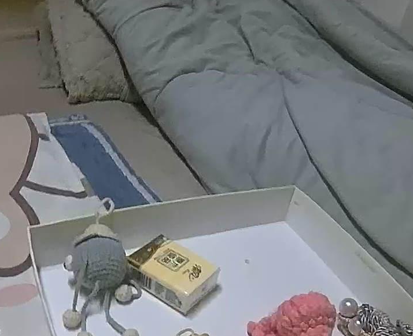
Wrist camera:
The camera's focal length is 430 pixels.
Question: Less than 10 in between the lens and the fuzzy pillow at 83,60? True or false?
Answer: false

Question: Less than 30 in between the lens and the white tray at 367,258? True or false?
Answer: true

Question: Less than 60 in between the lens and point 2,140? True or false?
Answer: true

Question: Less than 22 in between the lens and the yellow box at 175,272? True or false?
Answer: true

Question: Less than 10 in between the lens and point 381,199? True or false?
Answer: false

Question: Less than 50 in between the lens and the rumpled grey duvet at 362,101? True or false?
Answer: true

